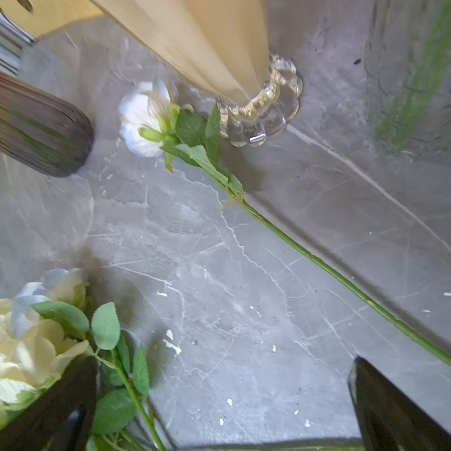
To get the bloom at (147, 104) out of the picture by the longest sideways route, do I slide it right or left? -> Right.
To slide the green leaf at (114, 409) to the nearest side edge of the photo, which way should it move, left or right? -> Left.
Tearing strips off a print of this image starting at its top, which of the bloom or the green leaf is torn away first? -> The bloom.
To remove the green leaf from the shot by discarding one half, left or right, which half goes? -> Left.
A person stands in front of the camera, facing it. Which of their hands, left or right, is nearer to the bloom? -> Right.
